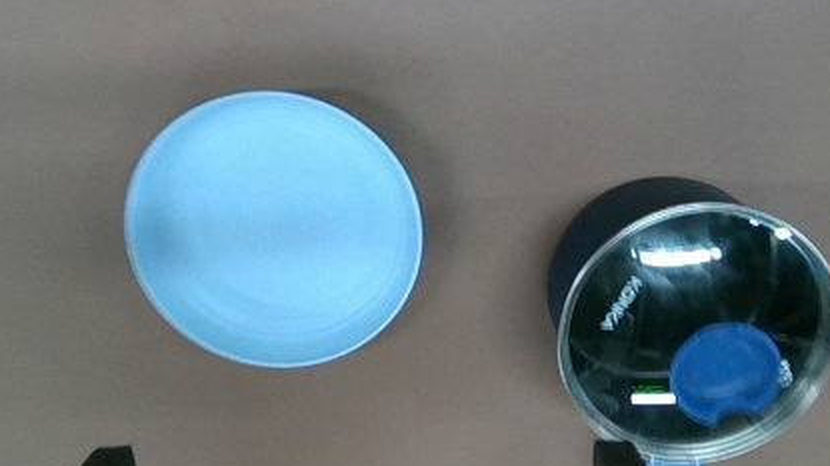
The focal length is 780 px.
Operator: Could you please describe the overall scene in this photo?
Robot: A light blue round plate lies on a plain brownish-grey surface. To its right is a dark round object with a clear, shiny lid and a darker blue piece visible on it. Two dark tips, probably parts of the gripper, show at the bottom edge.
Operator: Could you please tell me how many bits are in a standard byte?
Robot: Eight bits.
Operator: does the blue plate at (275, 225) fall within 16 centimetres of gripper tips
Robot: no
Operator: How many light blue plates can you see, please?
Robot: There is one light blue plate.
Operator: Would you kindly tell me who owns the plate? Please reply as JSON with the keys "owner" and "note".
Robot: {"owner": null, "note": "The photo does not show who owns the plate, so I can't tell."}
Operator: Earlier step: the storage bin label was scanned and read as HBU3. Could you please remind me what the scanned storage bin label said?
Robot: It said HBU3.
